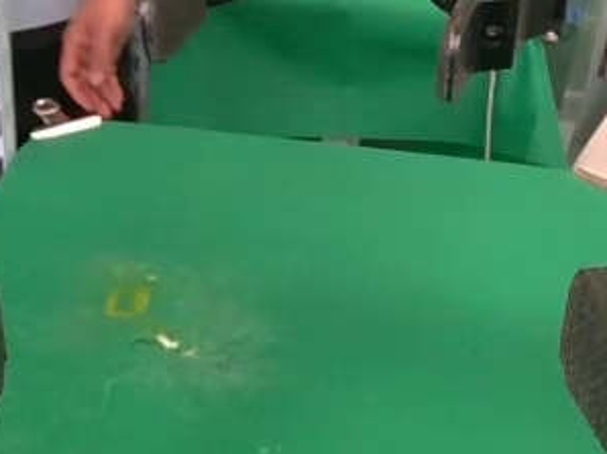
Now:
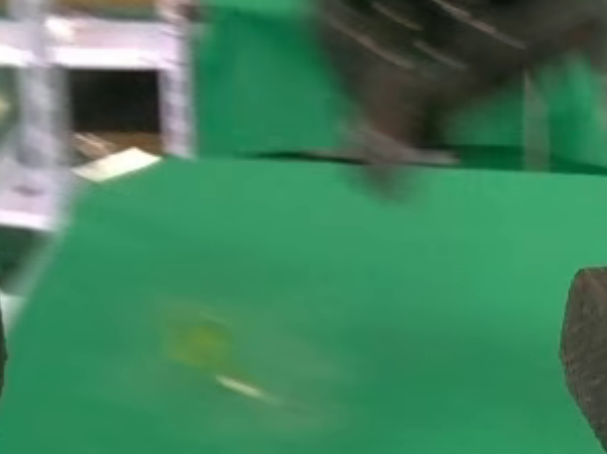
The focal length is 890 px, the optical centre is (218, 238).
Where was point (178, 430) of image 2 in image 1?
[97, 378]
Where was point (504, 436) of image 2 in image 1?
[420, 399]
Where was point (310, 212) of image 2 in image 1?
[253, 182]
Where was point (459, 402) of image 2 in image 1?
[380, 365]
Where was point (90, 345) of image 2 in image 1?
[19, 293]
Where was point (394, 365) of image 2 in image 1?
[319, 328]
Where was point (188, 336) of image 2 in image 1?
[118, 291]
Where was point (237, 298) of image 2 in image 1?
[171, 257]
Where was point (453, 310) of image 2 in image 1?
[383, 280]
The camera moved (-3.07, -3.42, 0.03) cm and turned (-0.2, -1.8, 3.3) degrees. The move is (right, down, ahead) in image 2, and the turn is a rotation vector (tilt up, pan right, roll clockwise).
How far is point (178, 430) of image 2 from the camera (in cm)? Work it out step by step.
In image 1: (97, 378)
Lens distortion: small
Without the rotation = (97, 378) rotated by (0.2, 1.8, -3.3) degrees = (134, 380)
Shift in y = 380 - 430 = -50 px
Pixels from centre = 380 - 238 = 142 px
Depth = (focal length * move down - pixels from centre * move ahead) / shift = (890 * (-3.42) - 142 * 0.03) / (-50) = (-3043.8 - 4.26) / (-50) = -3048.06 / (-50) = 61.0 cm
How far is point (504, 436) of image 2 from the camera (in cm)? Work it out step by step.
In image 1: (420, 399)
Lens distortion: small
Without the rotation = (420, 399) rotated by (0.2, 1.8, -3.3) degrees = (458, 384)
Shift in y = 384 - 436 = -52 px
Pixels from centre = 384 - 238 = 146 px
Depth = (focal length * move down - pixels from centre * move ahead) / shift = (890 * (-3.42) - 146 * 0.03) / (-52) = (-3043.8 - 4.38) / (-52) = -3048.18 / (-52) = 58.6 cm
